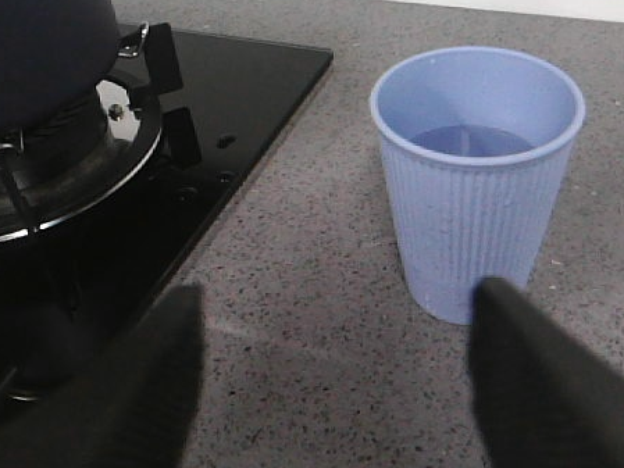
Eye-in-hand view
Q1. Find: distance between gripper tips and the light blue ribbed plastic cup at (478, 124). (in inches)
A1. 8.3 in.

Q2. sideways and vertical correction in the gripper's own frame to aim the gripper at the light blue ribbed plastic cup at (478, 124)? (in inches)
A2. 2.6 in to the right, 1.2 in down.

